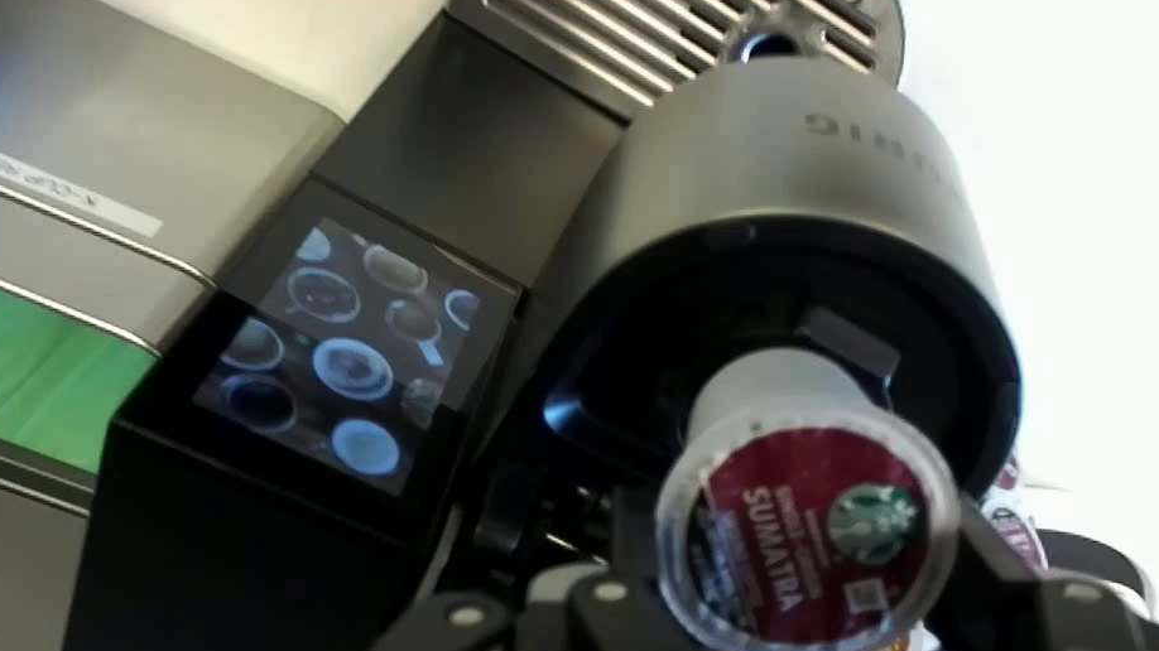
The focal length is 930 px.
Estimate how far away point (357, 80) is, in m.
0.489
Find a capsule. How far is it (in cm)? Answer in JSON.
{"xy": [811, 538], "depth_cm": 14.5}
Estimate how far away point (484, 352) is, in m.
0.294
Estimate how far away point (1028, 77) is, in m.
0.448
